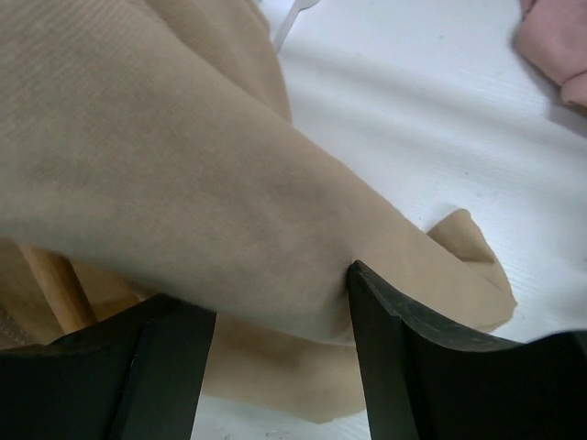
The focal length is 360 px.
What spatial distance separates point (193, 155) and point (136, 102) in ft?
0.06

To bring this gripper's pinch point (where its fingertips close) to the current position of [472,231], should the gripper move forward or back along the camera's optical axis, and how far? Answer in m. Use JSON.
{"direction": "forward", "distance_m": 0.097}

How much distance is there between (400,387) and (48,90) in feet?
0.30

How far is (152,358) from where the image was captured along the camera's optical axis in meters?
0.08

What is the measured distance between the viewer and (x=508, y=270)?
0.838 feet

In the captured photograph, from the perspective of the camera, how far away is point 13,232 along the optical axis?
7.6 centimetres

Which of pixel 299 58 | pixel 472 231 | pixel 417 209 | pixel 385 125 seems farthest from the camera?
pixel 299 58

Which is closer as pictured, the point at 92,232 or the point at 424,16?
the point at 92,232

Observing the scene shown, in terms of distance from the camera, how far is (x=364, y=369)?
116mm

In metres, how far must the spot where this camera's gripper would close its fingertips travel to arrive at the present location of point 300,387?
0.11

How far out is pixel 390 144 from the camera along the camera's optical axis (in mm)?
296

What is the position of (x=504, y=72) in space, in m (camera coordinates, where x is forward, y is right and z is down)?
(0.309, 0.181, -0.129)

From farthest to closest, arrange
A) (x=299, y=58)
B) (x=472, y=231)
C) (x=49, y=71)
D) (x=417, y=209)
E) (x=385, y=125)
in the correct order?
(x=299, y=58) > (x=385, y=125) > (x=417, y=209) > (x=472, y=231) > (x=49, y=71)

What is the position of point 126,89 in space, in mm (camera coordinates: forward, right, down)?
(77, -36, -29)

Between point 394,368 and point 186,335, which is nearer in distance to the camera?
point 394,368

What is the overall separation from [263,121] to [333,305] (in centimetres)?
7.1

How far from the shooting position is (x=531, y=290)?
0.820ft

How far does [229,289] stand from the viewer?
10.5 cm

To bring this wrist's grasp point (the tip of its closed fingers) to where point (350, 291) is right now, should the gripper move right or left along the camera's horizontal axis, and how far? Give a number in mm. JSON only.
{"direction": "right", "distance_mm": 27}

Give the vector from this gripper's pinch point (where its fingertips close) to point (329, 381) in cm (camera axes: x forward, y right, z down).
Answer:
(7.9, 2.7, 8.1)

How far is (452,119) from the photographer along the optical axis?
0.980 ft

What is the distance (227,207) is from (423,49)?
0.997 feet

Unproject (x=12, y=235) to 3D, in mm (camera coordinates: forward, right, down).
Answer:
(77, -61, 3)

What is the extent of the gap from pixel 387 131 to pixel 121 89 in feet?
0.83

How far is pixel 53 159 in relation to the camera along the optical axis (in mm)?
71

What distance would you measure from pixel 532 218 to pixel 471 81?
5.07 inches

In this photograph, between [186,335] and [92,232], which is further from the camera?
[186,335]
